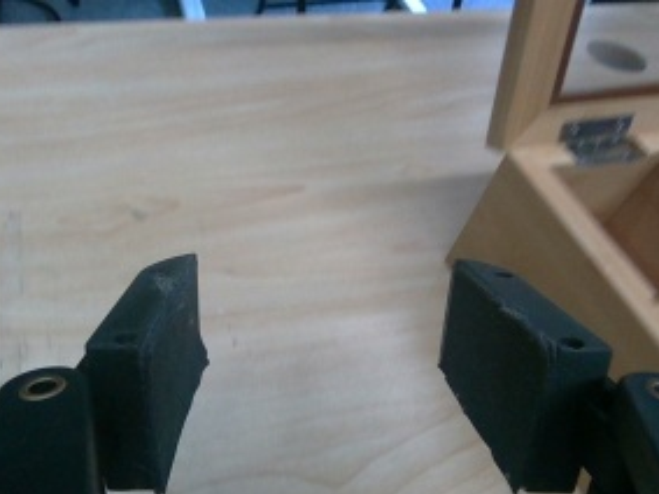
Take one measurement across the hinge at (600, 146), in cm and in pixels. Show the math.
True size ≈ 2.0 cm
Endpoints: (598, 120), (602, 164)
Apparent size = √((602 - 598)² + (164 - 120)²) = 44 px
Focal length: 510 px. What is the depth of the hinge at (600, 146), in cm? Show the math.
Depth = focal length × true size / apparent size = 510 × 2.0 / 44 = 23.2 cm
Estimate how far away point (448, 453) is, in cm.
20.7
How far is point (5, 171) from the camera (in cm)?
27.7
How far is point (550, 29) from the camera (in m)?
0.19
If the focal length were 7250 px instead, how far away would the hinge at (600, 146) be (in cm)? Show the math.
Depth = focal length × true size / apparent size = 7250 × 2.0 / 44 = 329.5 cm
